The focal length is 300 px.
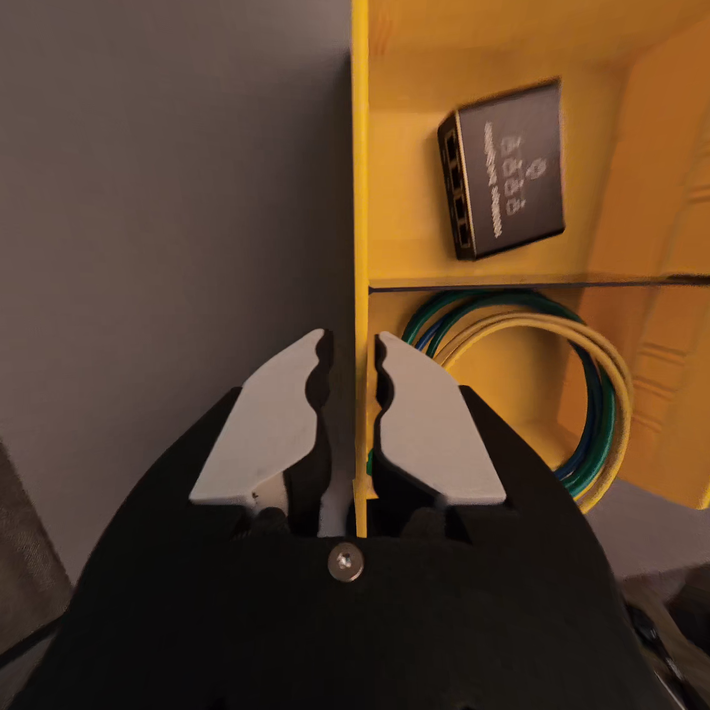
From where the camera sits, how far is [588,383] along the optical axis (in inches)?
8.44

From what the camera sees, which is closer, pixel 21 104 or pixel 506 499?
pixel 506 499

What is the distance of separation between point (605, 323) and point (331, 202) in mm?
214

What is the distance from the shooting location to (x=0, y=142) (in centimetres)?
16.6

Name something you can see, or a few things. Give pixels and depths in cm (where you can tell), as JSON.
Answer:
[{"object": "yellow divider", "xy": [499, 280]}, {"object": "yellow bin", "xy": [480, 57], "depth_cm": 17.5}, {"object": "grey wall", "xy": [173, 192], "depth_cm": 18.3}, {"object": "black ethernet switch", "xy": [511, 169], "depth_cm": 17.5}]

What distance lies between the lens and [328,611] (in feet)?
0.146

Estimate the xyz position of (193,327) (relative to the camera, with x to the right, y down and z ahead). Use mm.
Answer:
(-113, -19, 209)

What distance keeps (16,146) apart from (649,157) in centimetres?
37.2

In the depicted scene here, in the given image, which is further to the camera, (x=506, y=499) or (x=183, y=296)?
(x=183, y=296)

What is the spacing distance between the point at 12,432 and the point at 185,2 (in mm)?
294

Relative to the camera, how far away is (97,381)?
21.1 cm

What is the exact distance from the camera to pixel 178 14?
159 millimetres

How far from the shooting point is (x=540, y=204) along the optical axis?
182 mm

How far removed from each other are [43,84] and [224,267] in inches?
4.91

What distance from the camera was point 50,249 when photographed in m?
0.184

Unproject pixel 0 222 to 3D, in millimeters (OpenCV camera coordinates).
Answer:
(-210, -79, 176)

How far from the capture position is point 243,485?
66 mm

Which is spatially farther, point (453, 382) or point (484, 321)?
point (484, 321)
